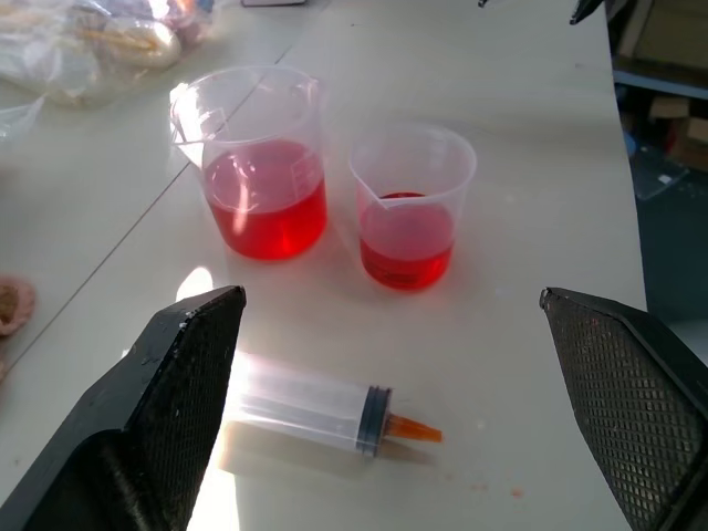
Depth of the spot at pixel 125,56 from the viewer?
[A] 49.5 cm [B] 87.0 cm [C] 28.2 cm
A
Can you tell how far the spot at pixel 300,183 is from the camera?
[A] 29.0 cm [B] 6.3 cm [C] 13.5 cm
A
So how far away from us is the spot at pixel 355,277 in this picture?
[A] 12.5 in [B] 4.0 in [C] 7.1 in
A
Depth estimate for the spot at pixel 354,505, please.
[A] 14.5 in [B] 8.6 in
B
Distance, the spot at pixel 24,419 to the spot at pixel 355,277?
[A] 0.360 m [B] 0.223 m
B
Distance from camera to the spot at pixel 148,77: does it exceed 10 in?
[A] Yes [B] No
A
